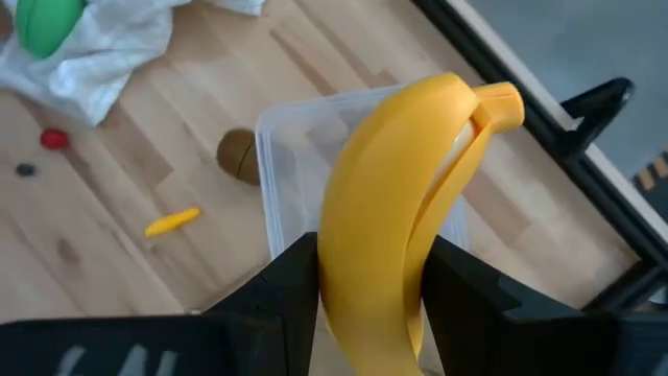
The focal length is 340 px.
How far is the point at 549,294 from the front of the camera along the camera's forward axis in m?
0.357

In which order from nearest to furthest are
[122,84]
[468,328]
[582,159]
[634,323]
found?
[634,323]
[468,328]
[582,159]
[122,84]

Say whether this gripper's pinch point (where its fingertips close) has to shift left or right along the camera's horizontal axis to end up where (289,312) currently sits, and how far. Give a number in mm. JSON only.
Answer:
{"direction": "left", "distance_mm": 20}

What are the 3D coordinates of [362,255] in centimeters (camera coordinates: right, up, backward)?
(0.5, -1.6, -8.2)

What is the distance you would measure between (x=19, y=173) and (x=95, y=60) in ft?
0.530

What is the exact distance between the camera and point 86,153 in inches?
14.94

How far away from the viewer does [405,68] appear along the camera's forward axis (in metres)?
0.369

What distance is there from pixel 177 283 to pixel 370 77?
1.018 feet

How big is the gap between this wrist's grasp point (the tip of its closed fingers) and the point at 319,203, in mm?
259

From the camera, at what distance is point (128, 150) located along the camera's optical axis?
1.239 ft

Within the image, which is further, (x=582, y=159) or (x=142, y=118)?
(x=142, y=118)

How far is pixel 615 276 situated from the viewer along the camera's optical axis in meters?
0.355

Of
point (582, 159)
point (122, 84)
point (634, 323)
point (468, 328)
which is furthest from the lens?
point (122, 84)

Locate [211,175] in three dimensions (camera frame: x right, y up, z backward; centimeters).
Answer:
(-14.2, 1.4, -37.5)

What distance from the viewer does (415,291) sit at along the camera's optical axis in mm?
91

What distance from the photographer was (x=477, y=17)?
0.366 metres

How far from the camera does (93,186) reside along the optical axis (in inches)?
14.90

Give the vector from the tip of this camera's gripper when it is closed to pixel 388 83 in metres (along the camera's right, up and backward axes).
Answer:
(0.043, 0.134, -0.259)

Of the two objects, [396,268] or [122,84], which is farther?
[122,84]

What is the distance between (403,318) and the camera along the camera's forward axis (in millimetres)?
87

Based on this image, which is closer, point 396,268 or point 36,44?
point 396,268

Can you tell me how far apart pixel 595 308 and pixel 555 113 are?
206 mm

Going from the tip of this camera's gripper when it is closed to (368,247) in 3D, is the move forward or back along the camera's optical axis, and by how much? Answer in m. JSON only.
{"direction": "back", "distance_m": 0.028}

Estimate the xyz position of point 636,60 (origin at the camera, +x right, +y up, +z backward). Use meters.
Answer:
(0.312, 0.136, -0.354)

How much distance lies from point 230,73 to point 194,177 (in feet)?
0.398

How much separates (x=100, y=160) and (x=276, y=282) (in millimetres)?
404

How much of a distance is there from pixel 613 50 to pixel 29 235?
0.671 metres
